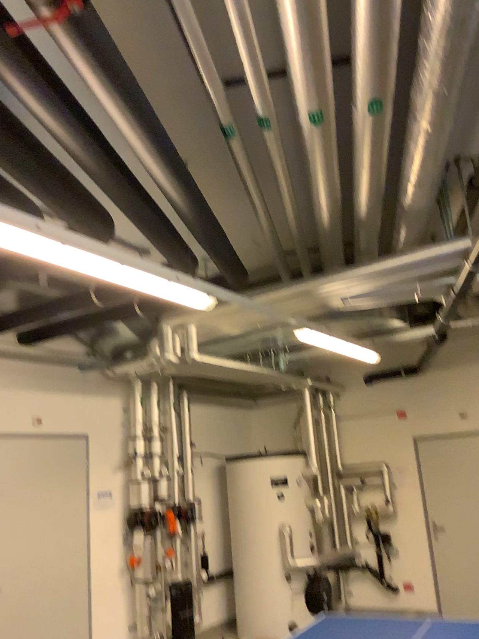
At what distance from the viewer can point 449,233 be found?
3898 mm

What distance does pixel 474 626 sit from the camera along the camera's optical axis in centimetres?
302

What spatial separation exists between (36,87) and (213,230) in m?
1.51

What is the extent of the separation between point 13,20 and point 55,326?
334 centimetres

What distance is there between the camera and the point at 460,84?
310 centimetres

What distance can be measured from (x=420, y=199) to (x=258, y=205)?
99 cm

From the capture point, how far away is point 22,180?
2.56 m

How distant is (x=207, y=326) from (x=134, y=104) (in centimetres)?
305

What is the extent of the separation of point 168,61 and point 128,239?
86cm

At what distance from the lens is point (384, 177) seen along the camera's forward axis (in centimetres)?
365

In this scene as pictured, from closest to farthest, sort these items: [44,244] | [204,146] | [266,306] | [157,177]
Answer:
1. [44,244]
2. [157,177]
3. [204,146]
4. [266,306]

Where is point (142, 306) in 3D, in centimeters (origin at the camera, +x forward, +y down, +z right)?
(457, -10, -74)

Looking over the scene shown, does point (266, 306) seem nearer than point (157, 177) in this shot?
No

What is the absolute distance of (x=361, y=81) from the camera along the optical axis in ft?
8.30

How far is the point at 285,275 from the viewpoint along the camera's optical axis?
4612 mm

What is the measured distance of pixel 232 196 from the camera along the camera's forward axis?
13.3 ft

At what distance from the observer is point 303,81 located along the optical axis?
8.27ft

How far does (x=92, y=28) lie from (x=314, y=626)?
355cm

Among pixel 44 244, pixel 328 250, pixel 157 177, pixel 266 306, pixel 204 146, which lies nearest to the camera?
pixel 44 244

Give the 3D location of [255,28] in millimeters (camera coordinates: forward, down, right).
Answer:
(2495, -1206, 65)

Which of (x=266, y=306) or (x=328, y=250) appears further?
(x=266, y=306)

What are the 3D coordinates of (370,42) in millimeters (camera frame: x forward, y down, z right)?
(2341, -1078, 510)
